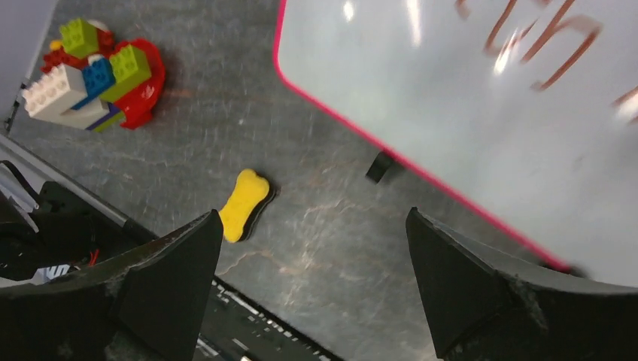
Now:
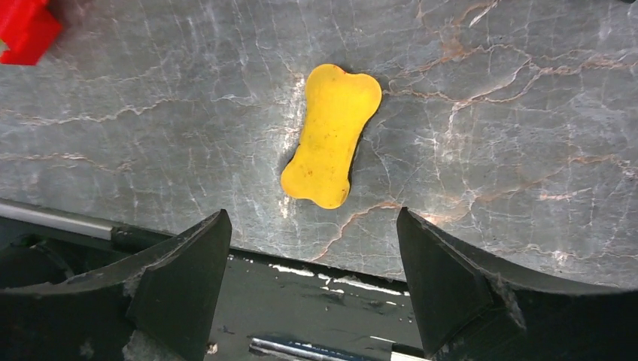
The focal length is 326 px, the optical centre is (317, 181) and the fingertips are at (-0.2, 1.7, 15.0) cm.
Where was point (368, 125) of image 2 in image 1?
[266, 206]
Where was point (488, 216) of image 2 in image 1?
[313, 278]
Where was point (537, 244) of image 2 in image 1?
[336, 304]
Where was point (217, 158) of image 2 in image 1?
[192, 200]
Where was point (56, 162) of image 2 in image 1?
[118, 177]
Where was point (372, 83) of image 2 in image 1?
[266, 184]
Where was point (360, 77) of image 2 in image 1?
[261, 179]
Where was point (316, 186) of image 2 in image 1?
[228, 228]
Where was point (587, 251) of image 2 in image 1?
[361, 318]
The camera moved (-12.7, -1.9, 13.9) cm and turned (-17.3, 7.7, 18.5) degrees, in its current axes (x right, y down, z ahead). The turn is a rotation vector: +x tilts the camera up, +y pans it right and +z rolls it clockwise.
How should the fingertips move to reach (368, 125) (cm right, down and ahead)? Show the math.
Match in image 1: (266, 206)
Lens distortion: small
Corrected for the turn = (266, 206) rotated by (17.3, -7.7, -18.5) degrees = (214, 130)
Parallax in x = 214 - 368 = -154 px
Pixels from centre = 214 - 317 = -103 px
Depth = (focal length * move right - pixels from centre * move ahead) / parallax = (326 * (-12.7) - (-103) * 13.9) / (-154) = (-4140.2 - (-1431.7)) / (-154) = -2708.5 / (-154) = 17.6 cm
Right of the camera = (x - centre x) * depth / focal length = (368 - 317) * 17.6 / 326 = 2.8 cm
Down from the camera = (y - centre y) * depth / focal length = (125 - 181) * 17.6 / 326 = -3.0 cm
Offset = (right, down, depth) - fingertips = (2.8, -3.0, 17.6) - (-0.2, 1.7, 15.0) = (3.0, -4.7, 2.6) cm
Would closing now pinch that exact spot? no
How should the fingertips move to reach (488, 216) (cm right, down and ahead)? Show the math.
Match in image 1: (313, 278)
Lens distortion: small
Corrected for the turn = (313, 278) rotated by (17.3, -7.7, -18.5) degrees = (285, 182)
Parallax in x = 285 - 488 = -203 px
Pixels from centre = 285 - 317 = -32 px
Depth = (focal length * move right - pixels from centre * move ahead) / parallax = (326 * (-12.7) - (-32) * 13.9) / (-203) = (-4140.2 - (-444.8)) / (-203) = -3695.4 / (-203) = 18.2 cm
Right of the camera = (x - centre x) * depth / focal length = (488 - 317) * 18.2 / 326 = 9.5 cm
Down from the camera = (y - centre y) * depth / focal length = (216 - 181) * 18.2 / 326 = 2.0 cm
Offset = (right, down, depth) - fingertips = (9.5, 2.0, 18.2) - (-0.2, 1.7, 15.0) = (9.7, 0.3, 3.2) cm
Would closing now pinch that exact spot? no
